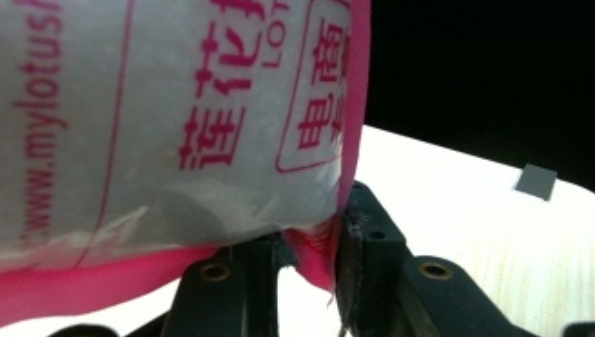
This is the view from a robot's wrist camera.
Prompt: Estimate the depth separation of the surface at (537, 312) relative to the surface at (416, 263).
Response: Approx. 108 mm.

Prompt: whether the surface at (579, 191) is farther from the viewer than the surface at (136, 167)
Yes or no?
Response: Yes.

Prompt: Which of the surface at (361, 323) and the surface at (526, 209) is at the front, depth-wise?
Response: The surface at (361, 323).

